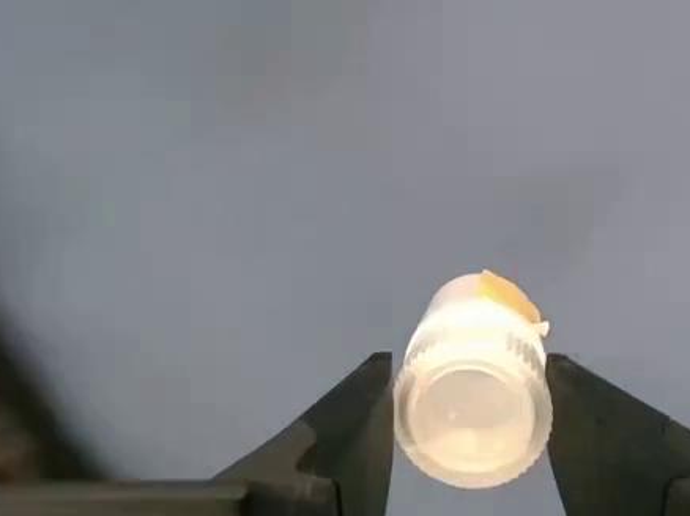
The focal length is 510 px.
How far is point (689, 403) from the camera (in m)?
0.224
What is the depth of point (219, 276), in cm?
19.8
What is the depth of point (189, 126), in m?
0.181
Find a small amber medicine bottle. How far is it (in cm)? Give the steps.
Position in the image: (474, 392)
Edges: (396, 379), (545, 379)
Size in pixels = 545 - 396 = 149 px
Physical size ≈ 2.7 cm
Depth = focal length · physical size / size in pixels = 510 · 2.7 / 149 = 9.2 cm
